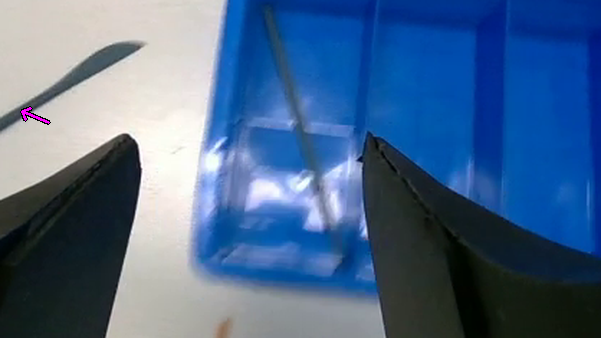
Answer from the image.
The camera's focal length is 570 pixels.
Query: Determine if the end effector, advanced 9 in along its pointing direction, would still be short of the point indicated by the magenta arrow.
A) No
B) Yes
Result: A) No
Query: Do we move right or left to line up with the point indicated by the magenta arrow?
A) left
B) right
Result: A) left
